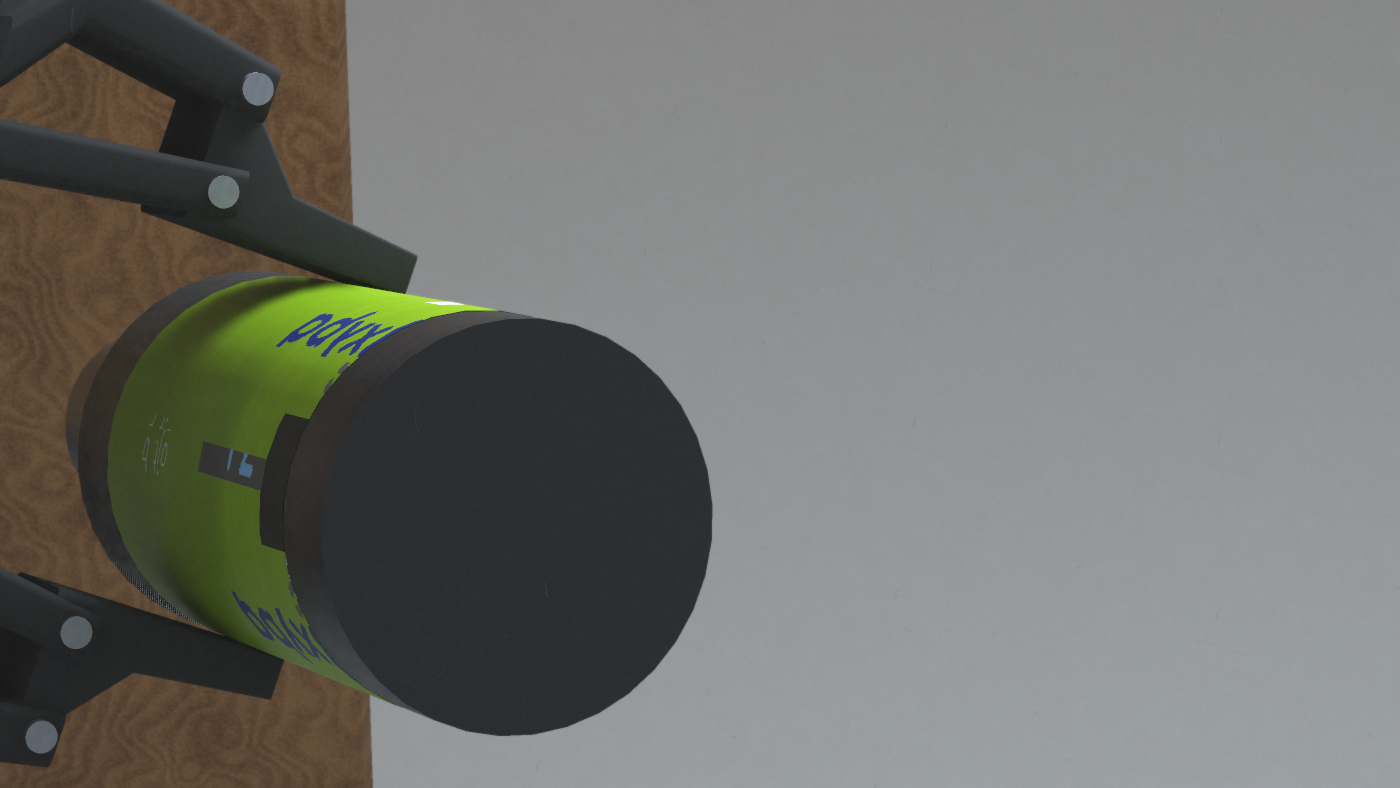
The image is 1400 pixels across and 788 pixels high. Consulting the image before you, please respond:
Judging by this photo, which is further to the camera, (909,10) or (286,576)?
(909,10)

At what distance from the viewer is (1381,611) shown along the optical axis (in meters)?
2.314

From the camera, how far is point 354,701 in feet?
6.113

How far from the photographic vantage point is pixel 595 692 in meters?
0.598

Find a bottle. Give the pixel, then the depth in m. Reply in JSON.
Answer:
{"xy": [399, 493], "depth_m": 0.585}

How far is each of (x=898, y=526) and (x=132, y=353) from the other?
1.713 m

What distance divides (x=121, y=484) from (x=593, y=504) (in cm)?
9.4

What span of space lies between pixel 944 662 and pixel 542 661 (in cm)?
168.8

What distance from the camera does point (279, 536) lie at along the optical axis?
1.955ft

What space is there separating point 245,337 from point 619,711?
1608mm

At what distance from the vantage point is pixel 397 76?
108.88 inches

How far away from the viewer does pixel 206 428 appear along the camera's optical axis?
2.060 feet

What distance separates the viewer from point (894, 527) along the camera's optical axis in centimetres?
237.1

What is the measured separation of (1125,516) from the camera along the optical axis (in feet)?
7.815

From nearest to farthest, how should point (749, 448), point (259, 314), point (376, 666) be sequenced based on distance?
point (376, 666)
point (259, 314)
point (749, 448)

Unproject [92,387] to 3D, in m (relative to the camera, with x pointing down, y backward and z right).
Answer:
(-0.001, -0.679, -0.089)

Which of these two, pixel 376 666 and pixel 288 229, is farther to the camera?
pixel 288 229

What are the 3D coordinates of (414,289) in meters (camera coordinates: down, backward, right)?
(-0.058, -2.562, -0.158)
